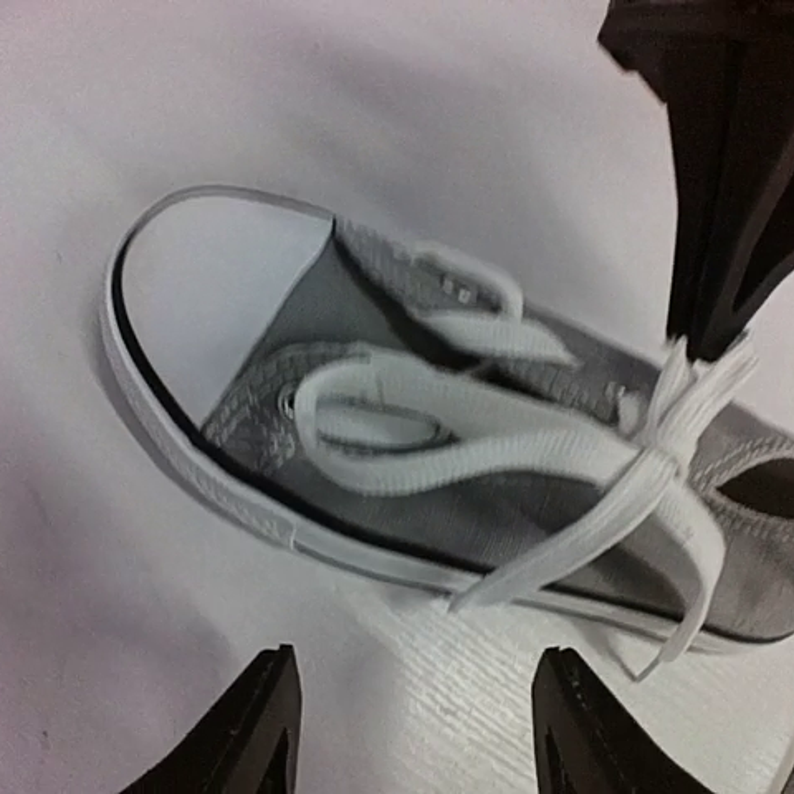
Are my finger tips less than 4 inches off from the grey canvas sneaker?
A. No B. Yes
B
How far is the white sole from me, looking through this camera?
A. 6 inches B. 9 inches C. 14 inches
A
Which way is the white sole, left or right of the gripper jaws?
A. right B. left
B
